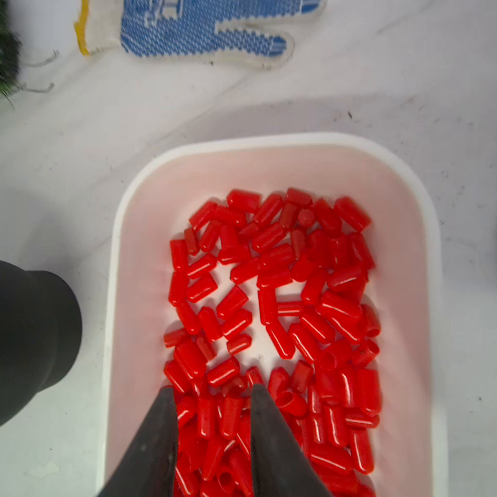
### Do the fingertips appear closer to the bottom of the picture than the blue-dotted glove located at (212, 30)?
yes

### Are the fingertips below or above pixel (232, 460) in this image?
above

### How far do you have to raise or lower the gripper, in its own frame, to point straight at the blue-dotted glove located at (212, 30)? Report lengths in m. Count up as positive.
0.131

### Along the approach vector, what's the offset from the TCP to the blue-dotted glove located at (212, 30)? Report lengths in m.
0.213

